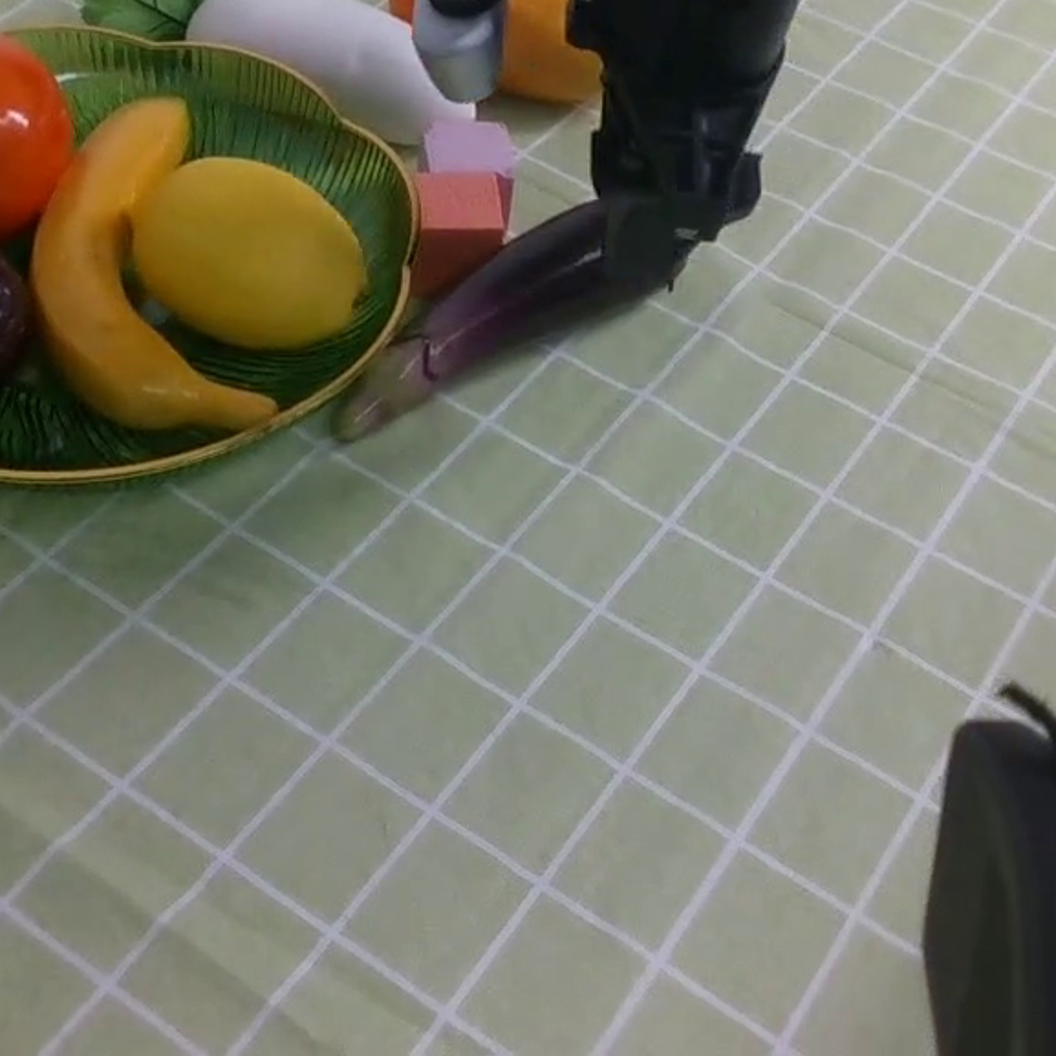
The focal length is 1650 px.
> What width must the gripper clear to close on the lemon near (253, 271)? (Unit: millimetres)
83 millimetres.
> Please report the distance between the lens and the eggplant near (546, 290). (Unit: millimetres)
594 millimetres.
